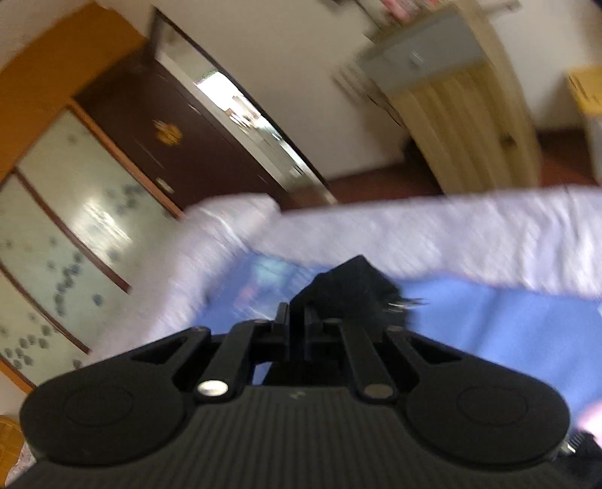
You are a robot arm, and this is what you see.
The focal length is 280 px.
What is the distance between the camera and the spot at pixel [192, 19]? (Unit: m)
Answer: roughly 1.183 meters
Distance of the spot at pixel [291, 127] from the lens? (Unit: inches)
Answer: roughly 62.1 inches
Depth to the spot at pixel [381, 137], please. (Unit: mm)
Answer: roughly 1224 millimeters
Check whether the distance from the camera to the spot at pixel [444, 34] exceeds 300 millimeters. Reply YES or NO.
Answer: YES
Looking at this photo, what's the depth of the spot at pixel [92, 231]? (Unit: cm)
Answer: roughly 159.2 centimeters
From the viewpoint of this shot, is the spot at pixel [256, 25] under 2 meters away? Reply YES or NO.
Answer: YES
